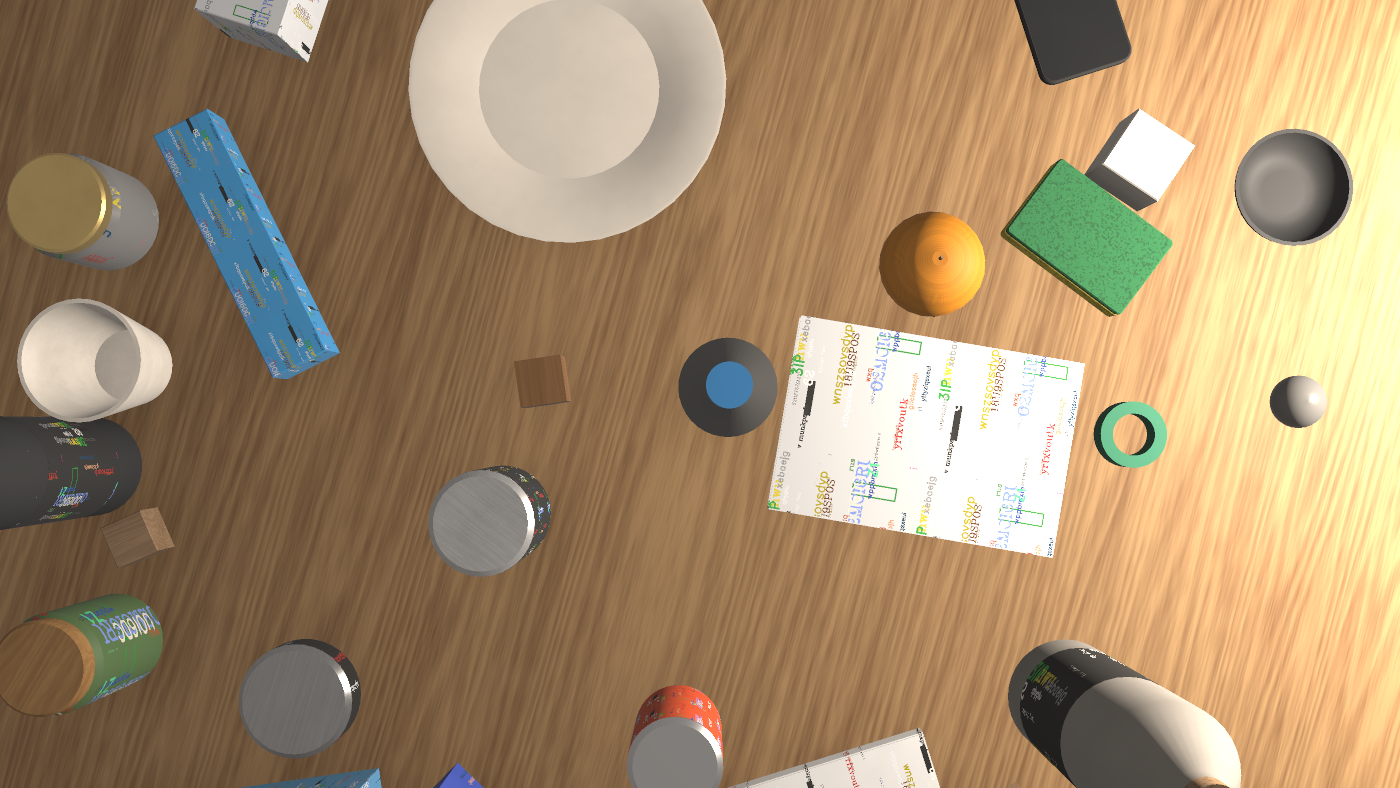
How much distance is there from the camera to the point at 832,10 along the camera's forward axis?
1061 millimetres

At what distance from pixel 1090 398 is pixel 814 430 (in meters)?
0.22

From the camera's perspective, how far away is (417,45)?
1043mm

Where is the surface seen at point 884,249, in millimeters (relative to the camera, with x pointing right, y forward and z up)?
(137, 1012, 107)

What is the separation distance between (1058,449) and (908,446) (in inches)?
4.47

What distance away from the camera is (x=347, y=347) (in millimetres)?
1056

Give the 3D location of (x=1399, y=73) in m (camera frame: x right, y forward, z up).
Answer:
(0.543, 1.058, 0.249)

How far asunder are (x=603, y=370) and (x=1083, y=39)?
17.72 inches

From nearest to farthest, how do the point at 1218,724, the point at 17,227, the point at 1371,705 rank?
the point at 1218,724 < the point at 17,227 < the point at 1371,705

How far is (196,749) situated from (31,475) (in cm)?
28.2

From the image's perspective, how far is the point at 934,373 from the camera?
103.2 centimetres

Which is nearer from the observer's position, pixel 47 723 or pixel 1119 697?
pixel 1119 697

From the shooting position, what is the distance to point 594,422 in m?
1.05

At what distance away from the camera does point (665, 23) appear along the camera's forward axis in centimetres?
105.1

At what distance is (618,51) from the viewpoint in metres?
1.06

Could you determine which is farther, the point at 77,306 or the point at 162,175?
the point at 162,175

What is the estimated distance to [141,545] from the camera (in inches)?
40.18
